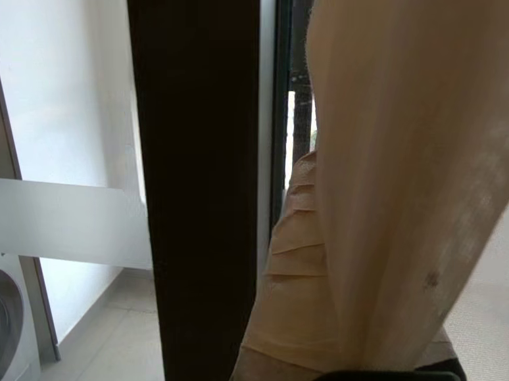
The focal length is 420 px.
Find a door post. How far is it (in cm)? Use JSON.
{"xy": [194, 174], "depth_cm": 31.1}
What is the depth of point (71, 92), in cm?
156.4
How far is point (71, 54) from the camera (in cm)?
154.7
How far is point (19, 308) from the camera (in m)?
1.374
